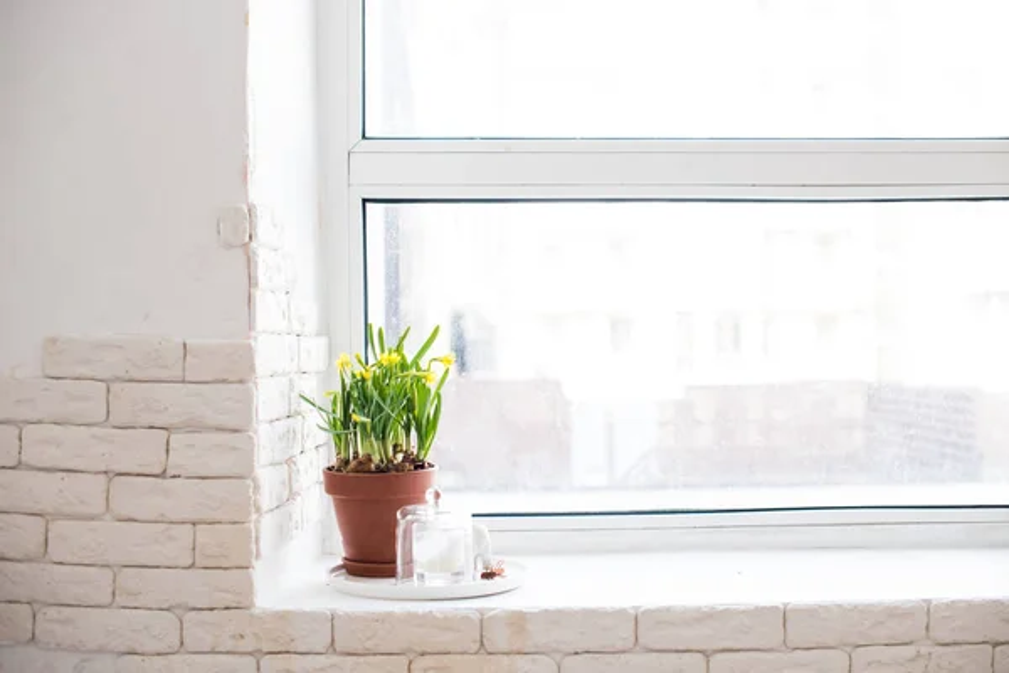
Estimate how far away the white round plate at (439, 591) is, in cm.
181.8
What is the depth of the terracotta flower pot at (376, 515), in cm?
189.0
